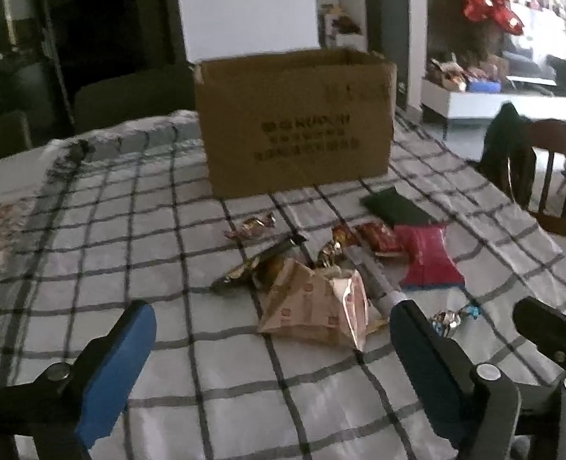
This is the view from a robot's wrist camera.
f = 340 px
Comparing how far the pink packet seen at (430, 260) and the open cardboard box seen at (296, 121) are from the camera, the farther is the open cardboard box.
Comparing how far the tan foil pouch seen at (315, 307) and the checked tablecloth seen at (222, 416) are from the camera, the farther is the tan foil pouch.
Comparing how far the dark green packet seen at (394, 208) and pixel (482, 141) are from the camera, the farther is pixel (482, 141).
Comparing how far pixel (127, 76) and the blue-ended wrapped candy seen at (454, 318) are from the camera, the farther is pixel (127, 76).
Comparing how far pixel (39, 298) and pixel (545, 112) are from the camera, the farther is pixel (545, 112).
